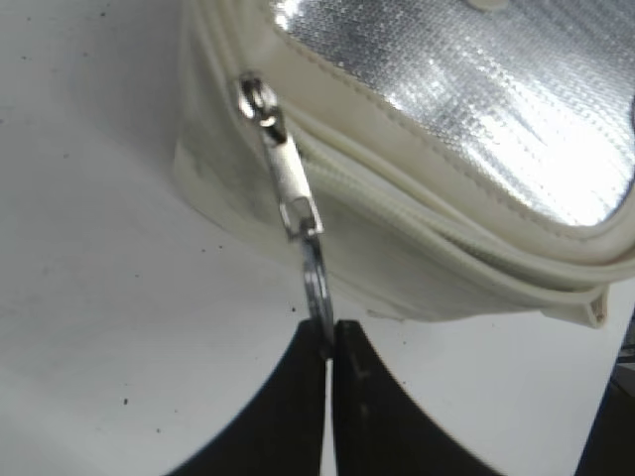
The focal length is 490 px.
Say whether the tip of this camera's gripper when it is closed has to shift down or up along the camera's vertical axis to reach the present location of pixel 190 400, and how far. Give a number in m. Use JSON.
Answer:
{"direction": "down", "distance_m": 0.047}

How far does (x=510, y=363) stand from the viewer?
271 mm

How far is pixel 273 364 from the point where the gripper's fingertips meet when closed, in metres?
0.128

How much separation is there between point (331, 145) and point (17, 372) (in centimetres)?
18.8

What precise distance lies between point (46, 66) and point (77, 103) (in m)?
0.024

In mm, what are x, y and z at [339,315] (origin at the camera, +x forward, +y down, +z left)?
(255, 49, -12)

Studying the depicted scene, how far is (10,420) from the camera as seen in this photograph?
20.8 cm

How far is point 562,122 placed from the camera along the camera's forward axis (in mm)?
134

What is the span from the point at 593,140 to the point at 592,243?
0.030m

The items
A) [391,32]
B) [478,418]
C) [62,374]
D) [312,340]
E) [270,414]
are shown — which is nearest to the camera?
[270,414]

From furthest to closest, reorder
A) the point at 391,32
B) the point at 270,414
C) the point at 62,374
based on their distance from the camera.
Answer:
the point at 62,374
the point at 391,32
the point at 270,414

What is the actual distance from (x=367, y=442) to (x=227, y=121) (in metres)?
0.077

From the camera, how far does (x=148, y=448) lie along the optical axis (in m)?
0.218

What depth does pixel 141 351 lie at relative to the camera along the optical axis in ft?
0.745

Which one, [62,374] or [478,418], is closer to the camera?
[62,374]

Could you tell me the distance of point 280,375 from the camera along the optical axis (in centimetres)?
9.0

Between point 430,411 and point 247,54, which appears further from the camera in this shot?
point 430,411

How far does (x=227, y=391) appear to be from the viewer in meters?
0.232

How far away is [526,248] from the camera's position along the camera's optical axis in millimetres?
120

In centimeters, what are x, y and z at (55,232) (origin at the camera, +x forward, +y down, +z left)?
(23.0, 0.5, 12.3)

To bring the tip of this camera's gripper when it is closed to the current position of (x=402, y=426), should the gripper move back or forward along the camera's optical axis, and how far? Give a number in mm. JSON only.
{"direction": "back", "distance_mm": 46}

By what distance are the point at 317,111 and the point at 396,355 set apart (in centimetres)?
17.7

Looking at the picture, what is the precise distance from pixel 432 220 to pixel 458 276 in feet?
0.060

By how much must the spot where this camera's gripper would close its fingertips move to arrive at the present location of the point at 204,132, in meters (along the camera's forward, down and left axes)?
(0.013, -0.060, 0.033)

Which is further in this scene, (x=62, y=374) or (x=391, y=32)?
(x=62, y=374)

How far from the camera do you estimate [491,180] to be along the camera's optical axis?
0.408 feet

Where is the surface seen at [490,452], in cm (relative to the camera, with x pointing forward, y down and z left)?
(25.6, 12.0, -9.0)
